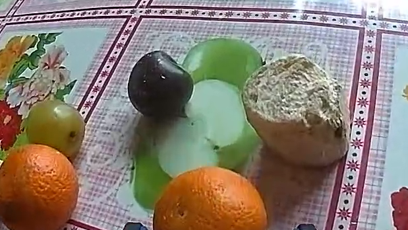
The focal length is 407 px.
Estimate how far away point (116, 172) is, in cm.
16.3
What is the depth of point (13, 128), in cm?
19.5
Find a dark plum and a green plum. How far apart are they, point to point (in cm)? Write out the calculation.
Dark plum: pixel (159, 84), depth ≈ 15.8 cm
Green plum: pixel (56, 126), depth ≈ 16.0 cm
Difference in the image plane ≈ 4.7 cm
Depth difference = 16.0 - 15.8 = 0.2 cm
Total distance = sqrt(difference in the image plane^2 + depth difference^2) = sqrt(4.7^2 + 0.2^2) = 4.7 cm
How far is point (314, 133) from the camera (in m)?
0.13
